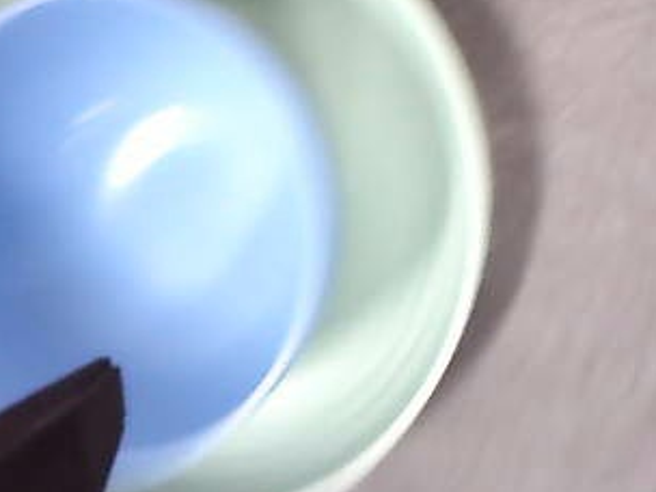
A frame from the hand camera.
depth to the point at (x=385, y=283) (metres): 0.295
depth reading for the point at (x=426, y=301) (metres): 0.289
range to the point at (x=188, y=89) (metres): 0.302
